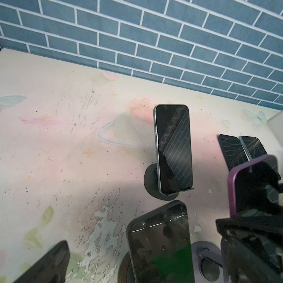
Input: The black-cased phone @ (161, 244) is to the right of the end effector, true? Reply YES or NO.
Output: YES
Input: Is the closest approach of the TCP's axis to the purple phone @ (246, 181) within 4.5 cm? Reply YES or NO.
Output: NO
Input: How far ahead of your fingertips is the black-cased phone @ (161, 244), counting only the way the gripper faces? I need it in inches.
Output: Moving straight along its axis, the tool tip reaches the level of the black-cased phone @ (161, 244) after 1.8 in.
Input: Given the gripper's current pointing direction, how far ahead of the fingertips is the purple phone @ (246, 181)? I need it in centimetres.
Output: Looking down the gripper's axis, the fingertips are behind the purple phone @ (246, 181) by 7.4 cm.
